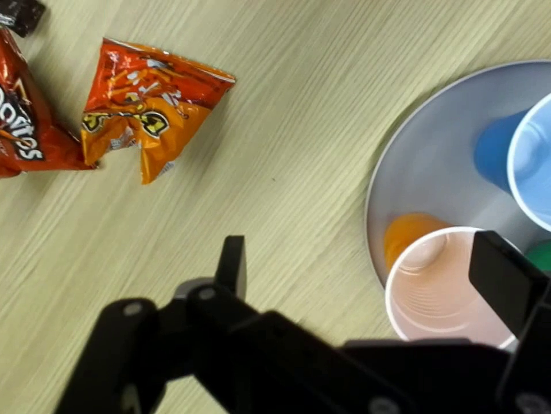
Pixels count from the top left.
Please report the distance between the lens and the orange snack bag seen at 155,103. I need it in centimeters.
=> 34.8 centimeters
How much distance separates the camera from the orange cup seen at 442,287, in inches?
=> 14.6 inches
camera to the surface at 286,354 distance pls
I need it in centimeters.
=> 8.5 centimeters
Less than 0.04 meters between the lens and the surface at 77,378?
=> no
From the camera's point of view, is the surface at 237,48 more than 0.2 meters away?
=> yes
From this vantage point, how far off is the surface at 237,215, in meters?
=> 0.407 meters
